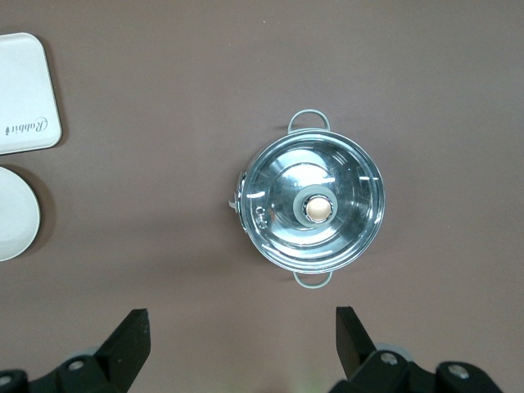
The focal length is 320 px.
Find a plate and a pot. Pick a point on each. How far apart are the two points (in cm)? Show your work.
Plate: at (19, 204), depth ≈ 63.9 cm
Pot: at (308, 202), depth ≈ 47.9 cm
Gap in the image plane ≈ 56.5 cm
Depth gap = 63.9 - 47.9 = 16.0 cm
Straight-line distance = sqrt(gap in the image plane^2 + depth gap^2) = sqrt(56.5^2 + 16.0^2) = 58.7 cm
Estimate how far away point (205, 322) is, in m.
0.686
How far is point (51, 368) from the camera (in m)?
0.691
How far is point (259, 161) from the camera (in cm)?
53.6
